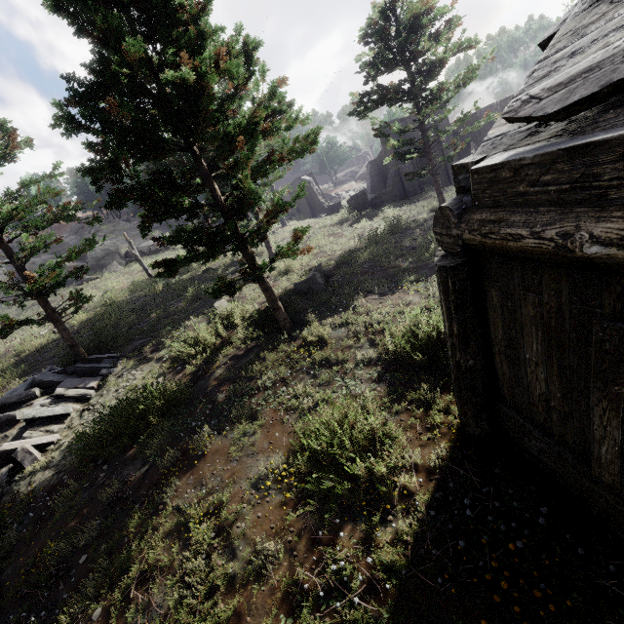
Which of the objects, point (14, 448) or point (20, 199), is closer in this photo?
point (14, 448)

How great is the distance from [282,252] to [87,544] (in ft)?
22.7

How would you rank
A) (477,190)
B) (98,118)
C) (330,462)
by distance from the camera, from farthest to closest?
(98,118) → (330,462) → (477,190)

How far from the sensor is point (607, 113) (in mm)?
2080

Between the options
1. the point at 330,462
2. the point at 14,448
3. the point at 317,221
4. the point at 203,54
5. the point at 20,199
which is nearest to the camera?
the point at 330,462

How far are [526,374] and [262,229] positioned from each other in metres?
8.12

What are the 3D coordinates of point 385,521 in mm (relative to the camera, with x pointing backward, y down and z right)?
(-3875, 2597, 914)

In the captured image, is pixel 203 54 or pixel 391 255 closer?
pixel 203 54

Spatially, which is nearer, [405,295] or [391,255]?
[405,295]

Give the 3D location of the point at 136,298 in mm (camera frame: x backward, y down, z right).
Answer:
(-20766, -876, -11648)

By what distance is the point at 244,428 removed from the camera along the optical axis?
5.92m

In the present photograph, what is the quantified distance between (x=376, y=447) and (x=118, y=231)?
72.1 m

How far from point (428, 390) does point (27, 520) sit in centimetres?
819

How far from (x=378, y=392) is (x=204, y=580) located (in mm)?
3823

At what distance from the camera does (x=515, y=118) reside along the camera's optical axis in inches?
102

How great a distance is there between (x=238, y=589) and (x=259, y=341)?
610cm

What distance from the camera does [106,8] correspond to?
644 centimetres

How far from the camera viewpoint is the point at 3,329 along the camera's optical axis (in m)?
10.7

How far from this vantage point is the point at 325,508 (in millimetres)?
4191

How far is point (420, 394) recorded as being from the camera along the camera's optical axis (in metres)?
5.53

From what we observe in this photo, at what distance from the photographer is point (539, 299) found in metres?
2.79

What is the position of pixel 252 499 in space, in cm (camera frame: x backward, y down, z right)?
(-460, 277, -88)

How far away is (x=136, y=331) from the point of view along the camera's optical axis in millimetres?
14164
